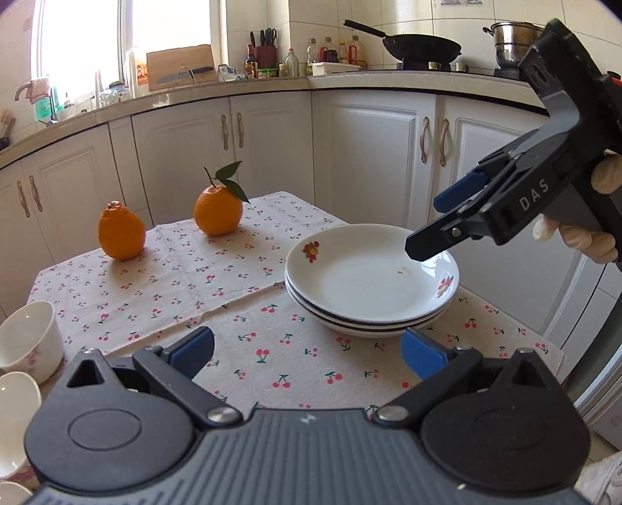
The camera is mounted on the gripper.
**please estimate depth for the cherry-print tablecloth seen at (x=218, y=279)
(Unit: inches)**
14.1 in

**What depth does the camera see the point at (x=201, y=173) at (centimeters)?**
104.4 cm

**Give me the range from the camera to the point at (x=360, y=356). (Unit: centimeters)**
24.9 cm

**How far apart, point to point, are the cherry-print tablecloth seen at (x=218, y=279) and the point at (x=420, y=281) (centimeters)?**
24.8 cm

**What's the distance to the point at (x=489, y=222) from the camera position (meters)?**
0.117 m

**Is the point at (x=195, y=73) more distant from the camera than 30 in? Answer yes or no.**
yes

